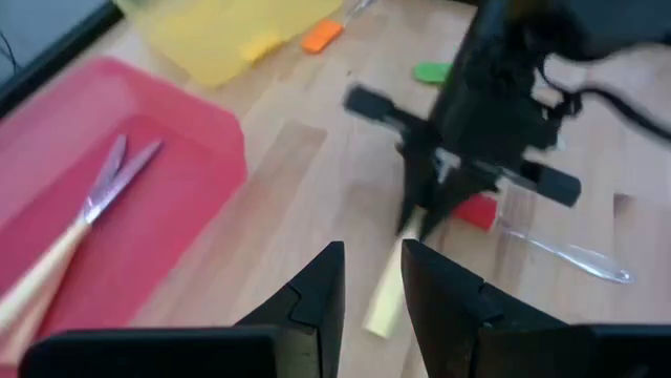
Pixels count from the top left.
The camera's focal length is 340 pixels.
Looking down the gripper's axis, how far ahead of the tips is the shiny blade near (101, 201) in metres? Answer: Close to 0.193 m.
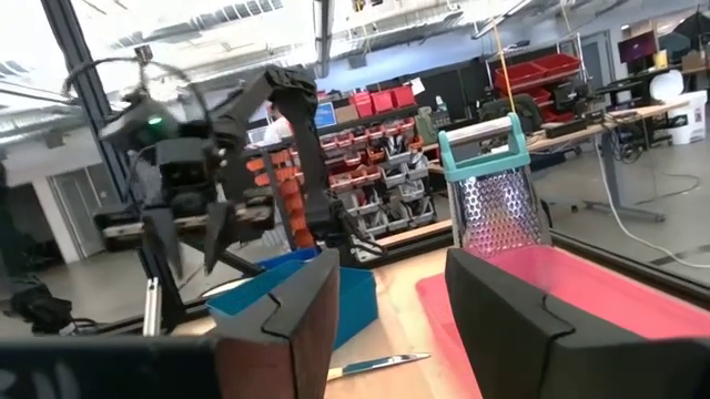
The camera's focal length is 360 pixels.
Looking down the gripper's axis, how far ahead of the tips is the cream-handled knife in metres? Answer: Close to 0.236 m.
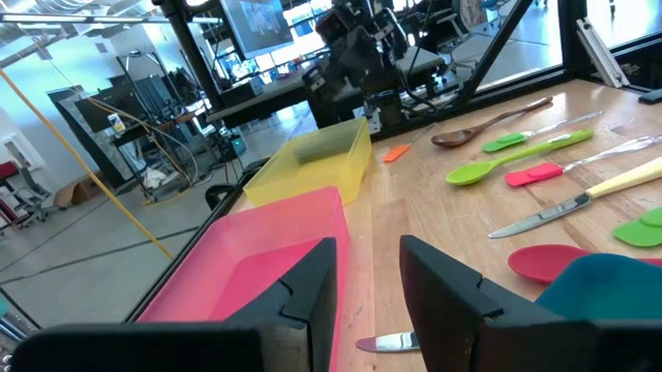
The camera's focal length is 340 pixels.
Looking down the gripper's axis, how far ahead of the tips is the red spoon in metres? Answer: Close to 0.140 m.
